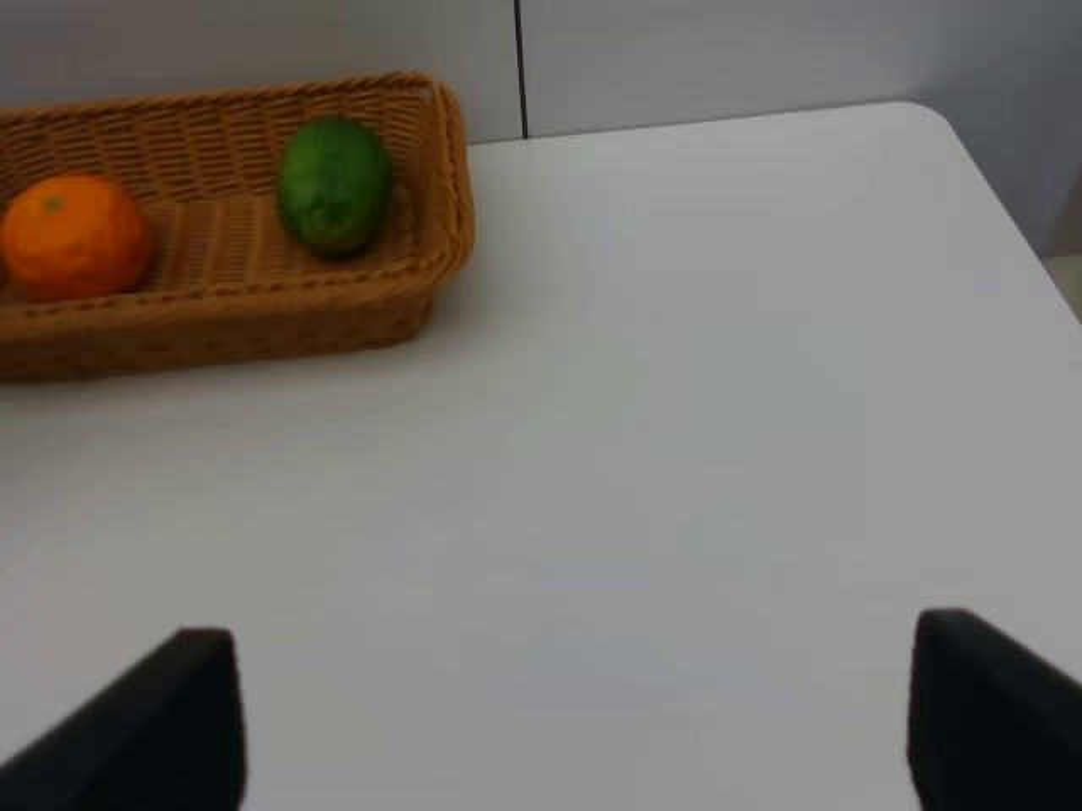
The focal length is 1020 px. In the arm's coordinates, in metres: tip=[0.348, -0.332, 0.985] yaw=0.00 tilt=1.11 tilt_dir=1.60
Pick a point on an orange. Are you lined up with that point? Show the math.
Orange: at (76, 240)
Where the gripper would land, going straight down: below the image
Error right in the image ≈ -0.230 m
Error up in the image ≈ 0.321 m
Image right, in the arm's axes = (cos(yaw), sin(yaw)) = (cos(0.00), sin(0.00)) = (1.000, 0.000)
Image up, in the arm's axes = (-sin(yaw), cos(yaw)) = (0.000, 1.000)
Move = error right × image right + error up × image up = -0.230 × (1.000, 0.000) + 0.321 × (0.000, 1.000) = (-0.230, 0.321) m
Target = tip + move = (0.348, -0.332) + (-0.230, 0.321) = (0.118, -0.011) m
Distance to move = √((-0.230)² + 0.321²) = 0.395 m
Lined up (within 0.02 m)? 0.395 ≥ 0.02, so no
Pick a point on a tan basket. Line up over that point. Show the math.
Tan basket: at (234, 291)
Where the gripper would land, going straight down: below the image
Error right in the image ≈ -0.148 m
Error up in the image ≈ 0.279 m
Image right, in the arm's axes = (cos(yaw), sin(yaw)) = (cos(0.00), sin(0.00)) = (1.000, 0.000)
Image up, in the arm's axes = (-sin(yaw), cos(yaw)) = (0.000, 1.000)
Move = error right × image right + error up × image up = -0.148 × (1.000, 0.000) + 0.279 × (0.000, 1.000) = (-0.148, 0.279) m
Target = tip + move = (0.348, -0.332) + (-0.148, 0.279) = (0.200, -0.053) m
Distance to move = √((-0.148)² + 0.279²) = 0.316 m
Lined up to begin with (within 0.02 m)? 0.316 ≥ 0.02, so no
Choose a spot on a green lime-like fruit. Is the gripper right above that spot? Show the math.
Green lime-like fruit: at (335, 161)
Where the gripper would land, going straight down: below the image
Error right in the image ≈ -0.110 m
Error up in the image ≈ 0.357 m
Image right, in the arm's axes = (cos(yaw), sin(yaw)) = (cos(0.00), sin(0.00)) = (1.000, 0.000)
Image up, in the arm's axes = (-sin(yaw), cos(yaw)) = (0.000, 1.000)
Move = error right × image right + error up × image up = -0.110 × (1.000, 0.000) + 0.357 × (0.000, 1.000) = (-0.110, 0.357) m
Target = tip + move = (0.348, -0.332) + (-0.110, 0.357) = (0.238, 0.025) m
Distance to move = √((-0.110)² + 0.357²) = 0.374 m
Lined up (within 0.02 m)? 0.374 ≥ 0.02, so no
